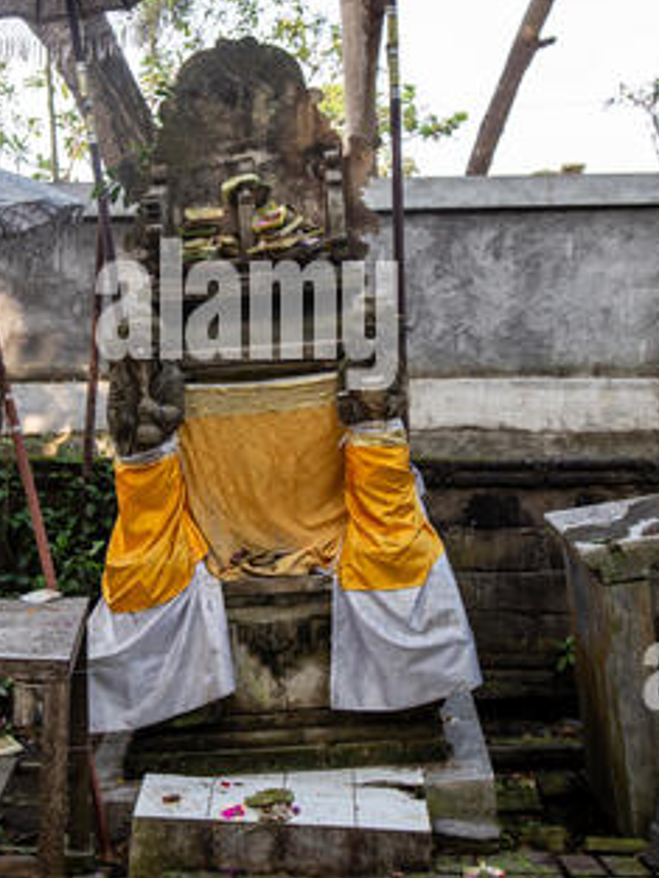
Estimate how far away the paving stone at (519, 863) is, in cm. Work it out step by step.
Edges: (480, 865), (548, 865)
Physical span ≈ 24.3 cm
Apparent span = 548 - 480 = 68 px
Focal length ≈ 1130 px
Depth = focal length * physical span / apparent span = 1130 * 24.3 / 68 = 403.8 cm
